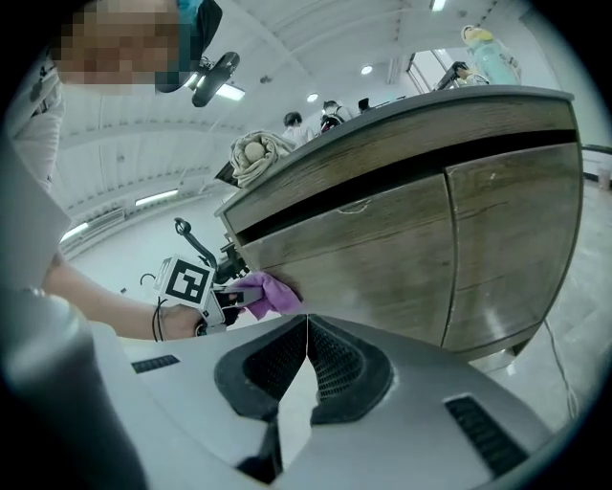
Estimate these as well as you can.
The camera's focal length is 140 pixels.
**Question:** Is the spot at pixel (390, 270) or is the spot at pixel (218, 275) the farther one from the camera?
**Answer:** The spot at pixel (218, 275)

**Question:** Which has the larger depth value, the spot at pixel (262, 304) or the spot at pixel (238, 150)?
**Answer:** The spot at pixel (262, 304)

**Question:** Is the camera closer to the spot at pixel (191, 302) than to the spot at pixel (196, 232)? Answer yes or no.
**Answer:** Yes

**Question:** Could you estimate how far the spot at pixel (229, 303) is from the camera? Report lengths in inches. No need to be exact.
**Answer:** 9 in

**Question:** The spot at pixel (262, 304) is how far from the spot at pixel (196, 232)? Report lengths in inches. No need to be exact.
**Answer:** 205 in

